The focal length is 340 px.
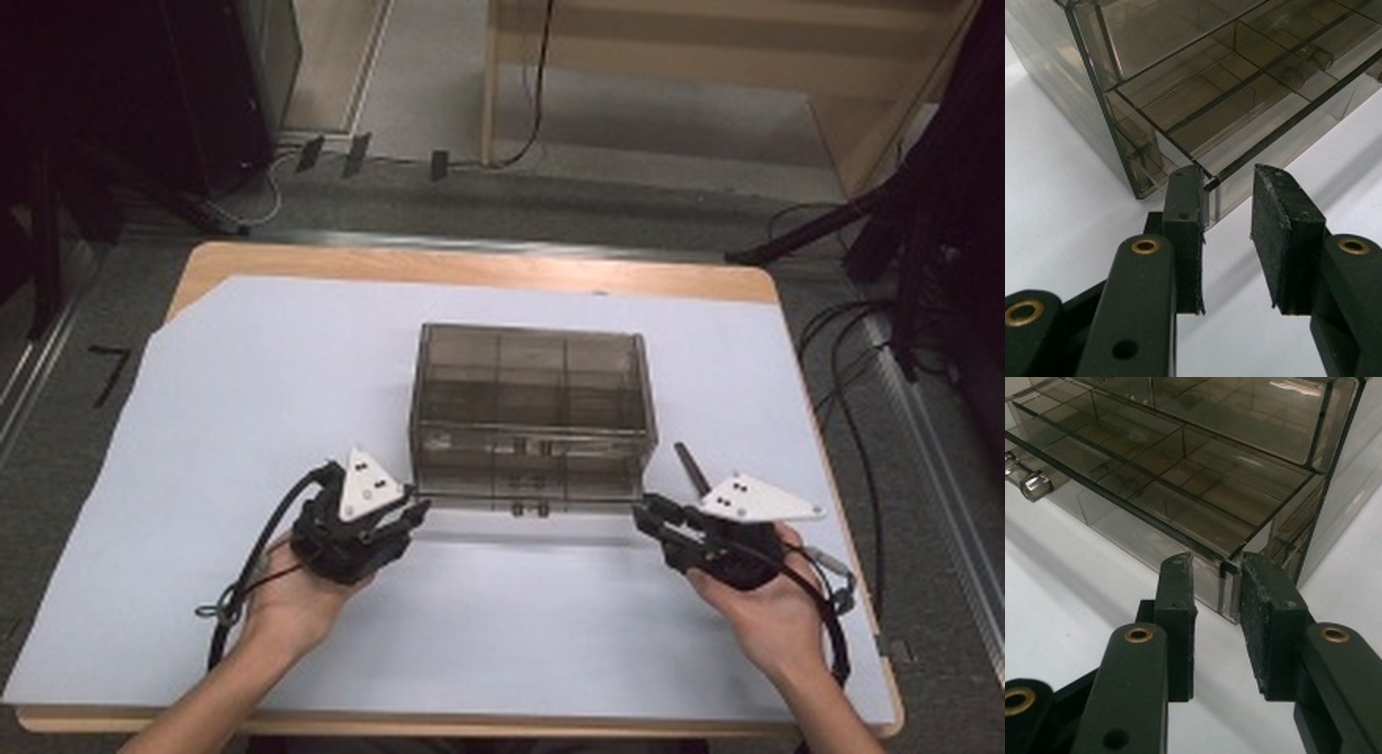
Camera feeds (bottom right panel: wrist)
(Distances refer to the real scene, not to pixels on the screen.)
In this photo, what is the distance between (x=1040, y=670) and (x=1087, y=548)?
0.235 feet

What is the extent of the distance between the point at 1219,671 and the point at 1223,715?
1.8 cm

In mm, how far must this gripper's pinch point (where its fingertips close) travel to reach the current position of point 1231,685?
53

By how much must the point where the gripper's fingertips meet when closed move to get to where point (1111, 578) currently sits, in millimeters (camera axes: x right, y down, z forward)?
(-51, 1, 67)

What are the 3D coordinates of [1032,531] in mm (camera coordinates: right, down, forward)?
(-98, -21, 205)

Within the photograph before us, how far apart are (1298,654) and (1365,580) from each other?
0.384ft

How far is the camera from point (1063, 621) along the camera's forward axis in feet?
0.539

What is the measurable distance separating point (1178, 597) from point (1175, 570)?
0.014 m

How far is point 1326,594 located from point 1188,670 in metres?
0.114

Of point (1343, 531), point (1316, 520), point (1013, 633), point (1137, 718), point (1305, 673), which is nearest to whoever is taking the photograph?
point (1137, 718)

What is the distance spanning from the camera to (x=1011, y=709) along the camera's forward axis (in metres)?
0.053

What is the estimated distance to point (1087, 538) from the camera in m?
0.199

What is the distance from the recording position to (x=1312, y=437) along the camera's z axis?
106mm

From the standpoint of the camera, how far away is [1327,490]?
11.3 centimetres

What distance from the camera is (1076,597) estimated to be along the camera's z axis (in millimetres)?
173

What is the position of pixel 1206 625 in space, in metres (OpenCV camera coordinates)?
(0.006, 0.028, 0.160)

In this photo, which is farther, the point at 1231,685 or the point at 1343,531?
the point at 1343,531

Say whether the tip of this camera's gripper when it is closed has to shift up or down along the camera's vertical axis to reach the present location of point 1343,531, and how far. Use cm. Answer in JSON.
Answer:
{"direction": "up", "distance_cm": 2.5}

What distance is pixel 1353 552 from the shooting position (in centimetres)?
18.3

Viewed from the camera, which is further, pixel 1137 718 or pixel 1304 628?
pixel 1304 628

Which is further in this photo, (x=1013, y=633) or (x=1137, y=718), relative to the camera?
(x=1013, y=633)

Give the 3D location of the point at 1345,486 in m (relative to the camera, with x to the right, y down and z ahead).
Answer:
(0.058, -0.031, 0.132)

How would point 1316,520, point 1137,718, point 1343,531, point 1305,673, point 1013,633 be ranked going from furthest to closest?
1. point 1343,531
2. point 1013,633
3. point 1316,520
4. point 1305,673
5. point 1137,718

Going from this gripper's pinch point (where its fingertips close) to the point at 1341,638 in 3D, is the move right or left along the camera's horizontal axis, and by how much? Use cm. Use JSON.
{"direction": "right", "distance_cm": 2.2}

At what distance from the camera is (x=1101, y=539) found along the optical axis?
19.8cm

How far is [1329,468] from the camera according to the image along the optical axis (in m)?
0.108

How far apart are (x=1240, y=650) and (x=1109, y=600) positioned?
0.069 meters
